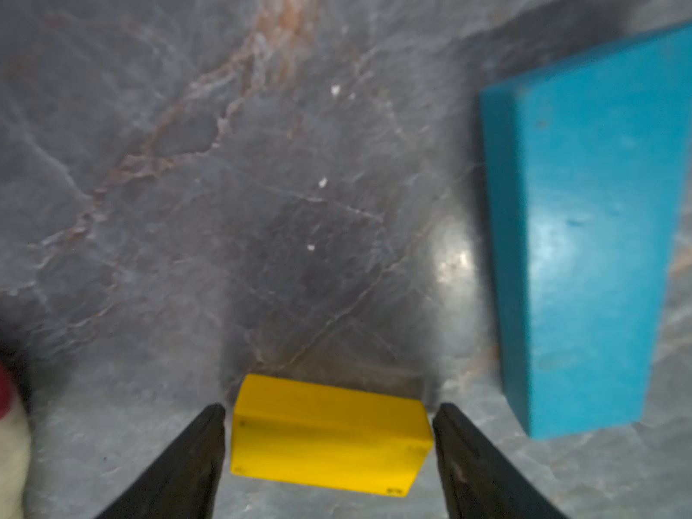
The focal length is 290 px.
The maximum extent of the yellow block seen at [317, 435] is roughly 5.8 centimetres.
From the viewpoint of this photo, the yellow block seen at [317, 435] is 8.4 centimetres away.
In reality, the yellow block seen at [317, 435] is 3.0 centimetres wide.
